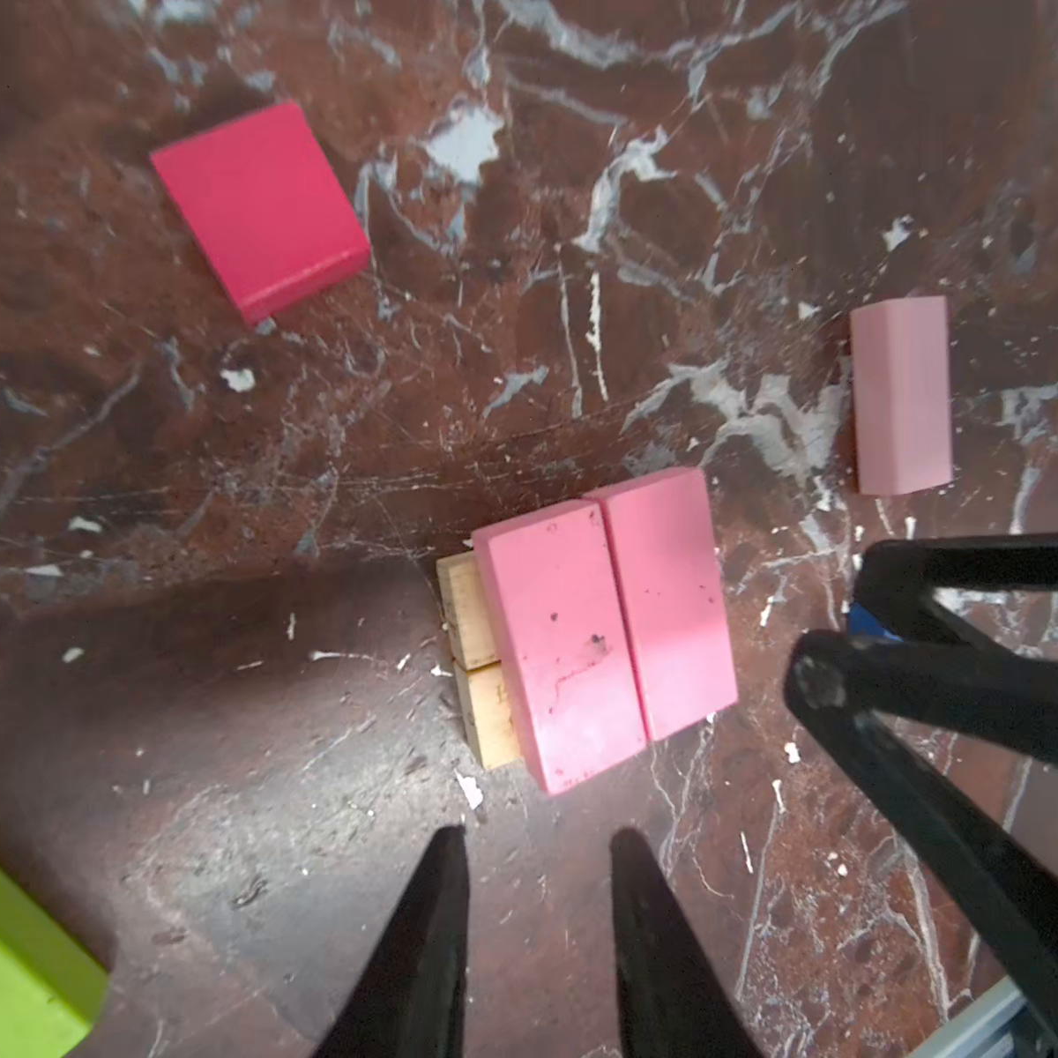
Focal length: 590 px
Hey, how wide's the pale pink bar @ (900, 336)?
about 3.3 centimeters
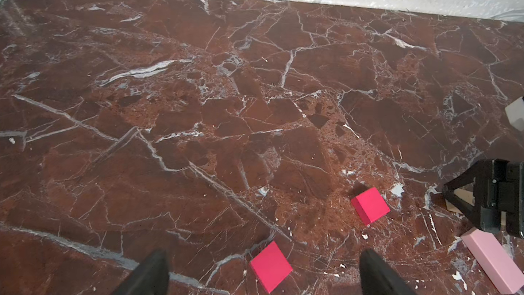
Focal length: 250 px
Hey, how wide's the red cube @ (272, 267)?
about 3.0 centimeters
